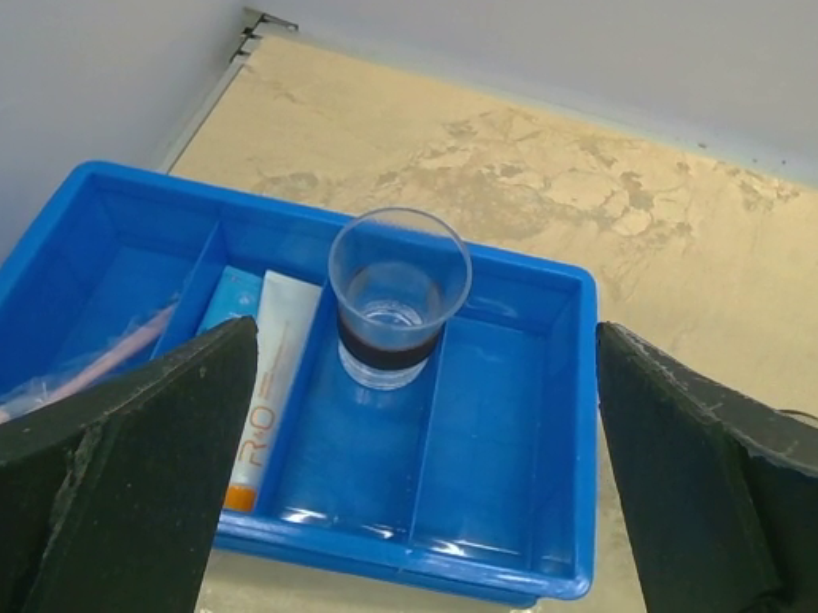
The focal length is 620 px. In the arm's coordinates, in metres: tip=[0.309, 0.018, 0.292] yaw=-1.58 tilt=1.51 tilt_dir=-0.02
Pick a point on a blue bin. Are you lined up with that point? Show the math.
Blue bin: at (450, 481)
Where the gripper would land if lowered vertically: (375, 532)
Offset right in the image ~ 0.050 m
Offset up in the image ~ 0.049 m
Image right, in the arm's axes = (cos(yaw), sin(yaw)) = (cos(-1.58), sin(-1.58)) = (-0.009, -1.000)
Image up, in the arm's axes = (-sin(yaw), cos(yaw)) = (1.000, -0.009)
Move = offset right * image right + offset up * image up = 0.050 * (-0.009, -1.000) + 0.049 * (1.000, -0.009) = (0.049, -0.050) m
Target = tip + move = (0.309, 0.018) + (0.049, -0.050) = (0.358, -0.032) m
Distance to move = sqrt(0.049**2 + (-0.050)**2) = 0.070 m
Lined up (within 0.02 m)? 0.070 >= 0.02, so no
